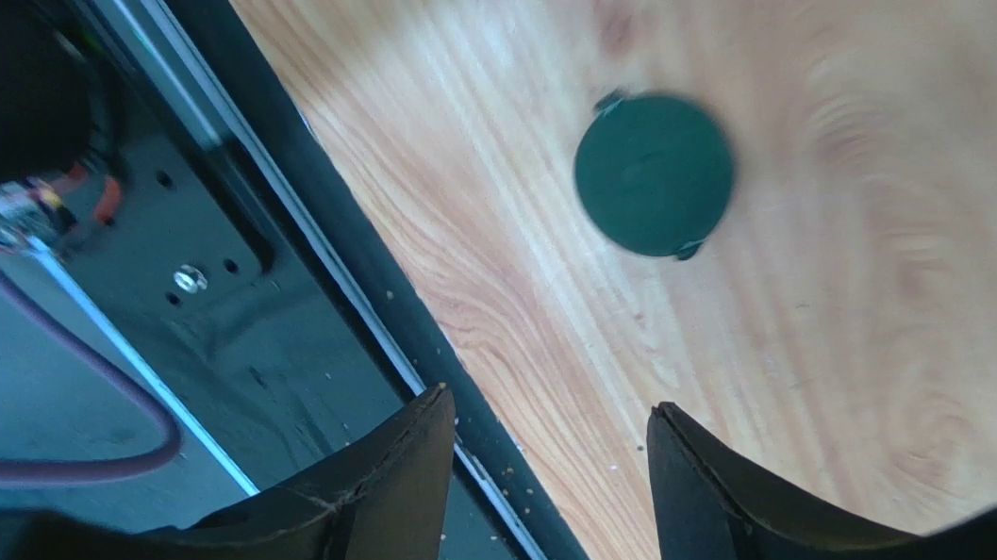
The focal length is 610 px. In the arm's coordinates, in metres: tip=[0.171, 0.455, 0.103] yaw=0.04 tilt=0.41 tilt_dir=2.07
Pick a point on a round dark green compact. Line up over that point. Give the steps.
Round dark green compact: at (655, 173)
Spot straight below the gripper: (598, 263)
Error right in the picture: about 0.018 m
Error up in the picture: about 0.036 m
Picture right, in the arm's axes = (cos(yaw), sin(yaw)) = (cos(0.04), sin(0.04)) = (0.999, 0.040)
Picture up, in the arm's axes = (-sin(yaw), cos(yaw)) = (-0.040, 0.999)
Move = error right * picture right + error up * picture up = 0.018 * (0.999, 0.040) + 0.036 * (-0.040, 0.999) = (0.017, 0.037) m
Goal = tip + move = (0.171, 0.455) + (0.017, 0.037) = (0.188, 0.492) m
Length of the move = sqrt(0.017^2 + 0.037^2) = 0.041 m
Already lined up (within 0.02 m)? 0.041 >= 0.02, so no
